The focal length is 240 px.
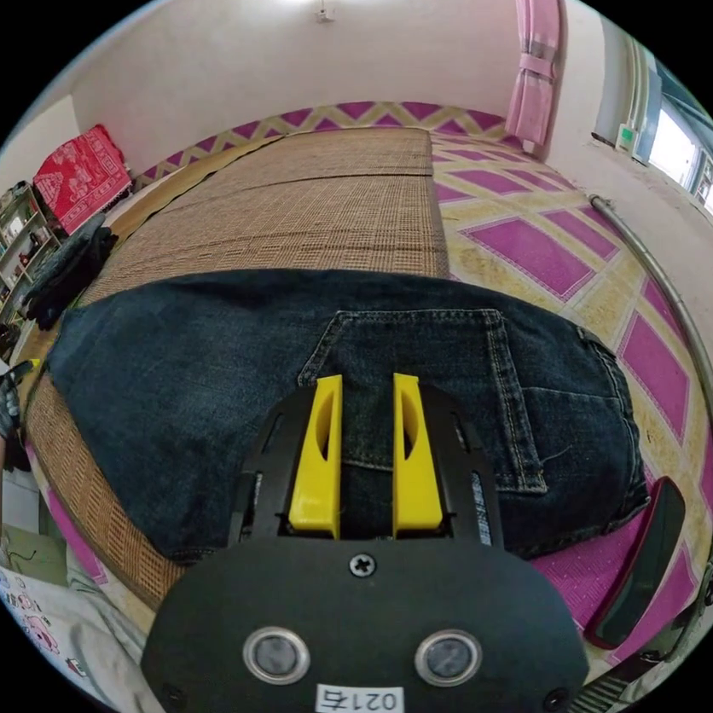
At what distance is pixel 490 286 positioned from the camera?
25.1 centimetres

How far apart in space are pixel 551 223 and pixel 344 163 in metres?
0.560

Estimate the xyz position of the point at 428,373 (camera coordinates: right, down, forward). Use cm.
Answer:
(5.3, 1.2, 17.1)

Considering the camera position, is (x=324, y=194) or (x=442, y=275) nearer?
(x=442, y=275)

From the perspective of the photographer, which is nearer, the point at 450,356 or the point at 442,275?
the point at 450,356

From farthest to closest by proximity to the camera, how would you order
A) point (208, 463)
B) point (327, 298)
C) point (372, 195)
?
point (372, 195) → point (327, 298) → point (208, 463)

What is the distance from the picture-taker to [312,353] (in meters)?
0.201

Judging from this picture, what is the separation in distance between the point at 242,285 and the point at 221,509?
9.22 inches

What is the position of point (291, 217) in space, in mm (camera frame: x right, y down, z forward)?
(-114, -243, 373)

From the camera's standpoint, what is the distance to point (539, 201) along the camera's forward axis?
42.8 centimetres

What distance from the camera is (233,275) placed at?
27.5cm

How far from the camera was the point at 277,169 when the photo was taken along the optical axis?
616 mm

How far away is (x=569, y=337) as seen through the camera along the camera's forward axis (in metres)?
0.163

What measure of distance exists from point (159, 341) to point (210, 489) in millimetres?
203

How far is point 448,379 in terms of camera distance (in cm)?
16.6

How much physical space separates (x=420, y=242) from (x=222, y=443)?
0.313 meters

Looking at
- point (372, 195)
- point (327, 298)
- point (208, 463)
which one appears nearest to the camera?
point (208, 463)

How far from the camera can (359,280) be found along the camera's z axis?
233 millimetres

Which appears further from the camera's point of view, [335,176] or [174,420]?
[335,176]

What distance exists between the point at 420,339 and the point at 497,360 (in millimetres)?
63

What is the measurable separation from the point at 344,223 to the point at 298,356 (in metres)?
0.242

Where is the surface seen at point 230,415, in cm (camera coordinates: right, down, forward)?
(-10.4, 4.7, 17.8)

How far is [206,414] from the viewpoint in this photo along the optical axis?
17.9 cm
